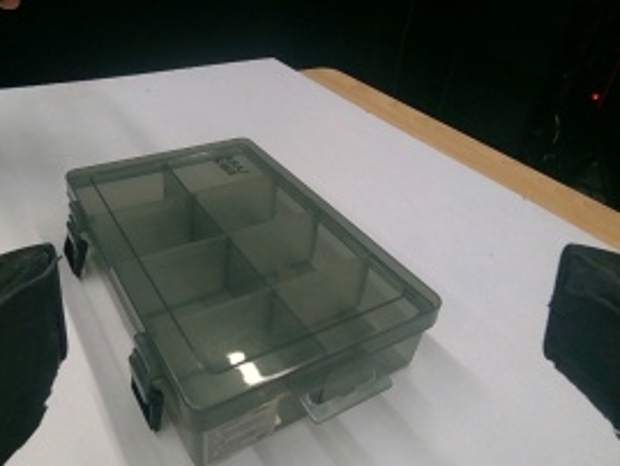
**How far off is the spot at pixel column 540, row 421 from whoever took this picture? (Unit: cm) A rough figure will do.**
Close to 26 centimeters.

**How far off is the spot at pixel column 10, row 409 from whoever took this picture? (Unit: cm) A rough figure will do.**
Close to 7 centimeters.

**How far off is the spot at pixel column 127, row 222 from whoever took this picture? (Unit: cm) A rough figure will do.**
Close to 29 centimeters.

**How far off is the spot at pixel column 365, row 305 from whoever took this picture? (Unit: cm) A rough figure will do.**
Close to 25 centimeters.

